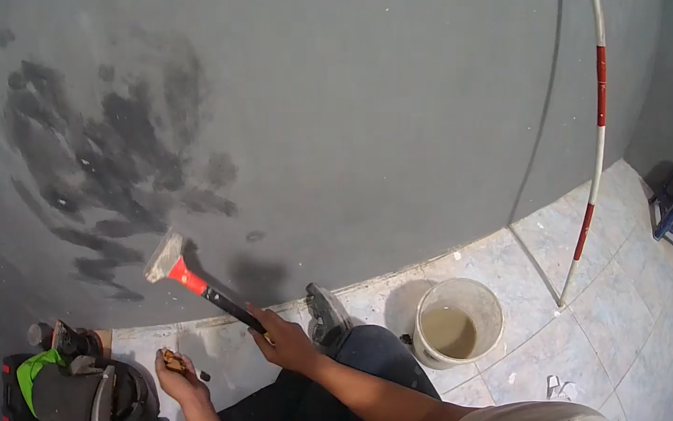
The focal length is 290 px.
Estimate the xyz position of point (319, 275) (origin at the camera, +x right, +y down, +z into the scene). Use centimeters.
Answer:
(-4.4, 17.2, 74.4)

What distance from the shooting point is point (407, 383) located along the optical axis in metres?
0.459

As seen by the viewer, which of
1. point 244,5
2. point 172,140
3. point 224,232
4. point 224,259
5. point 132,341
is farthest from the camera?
point 132,341

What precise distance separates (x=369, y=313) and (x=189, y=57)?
740mm

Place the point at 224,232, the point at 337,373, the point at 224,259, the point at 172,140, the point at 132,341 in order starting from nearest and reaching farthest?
the point at 172,140 → the point at 337,373 → the point at 224,232 → the point at 224,259 → the point at 132,341

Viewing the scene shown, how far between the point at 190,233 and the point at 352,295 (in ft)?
1.602

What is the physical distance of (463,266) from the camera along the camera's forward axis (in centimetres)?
84.7

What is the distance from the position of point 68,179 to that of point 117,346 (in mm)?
647

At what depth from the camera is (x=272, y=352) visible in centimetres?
47.0

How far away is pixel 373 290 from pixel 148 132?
70.4 centimetres

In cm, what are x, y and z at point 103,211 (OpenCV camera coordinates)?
(-45.0, 1.7, 42.6)

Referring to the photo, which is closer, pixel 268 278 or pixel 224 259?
pixel 224 259

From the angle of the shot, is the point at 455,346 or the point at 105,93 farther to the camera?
the point at 455,346

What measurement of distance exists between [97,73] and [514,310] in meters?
1.096

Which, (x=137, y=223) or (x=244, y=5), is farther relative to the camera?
(x=137, y=223)

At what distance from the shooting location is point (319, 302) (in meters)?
0.697

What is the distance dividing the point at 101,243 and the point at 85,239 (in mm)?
44

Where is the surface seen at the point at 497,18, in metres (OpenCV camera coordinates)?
(0.307, -0.341, 0.383)

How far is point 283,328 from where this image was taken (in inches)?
18.79

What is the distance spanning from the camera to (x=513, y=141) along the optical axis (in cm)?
62.7

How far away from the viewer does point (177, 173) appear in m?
0.420

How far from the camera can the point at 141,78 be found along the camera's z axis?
0.975ft

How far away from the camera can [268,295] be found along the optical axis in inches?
29.78
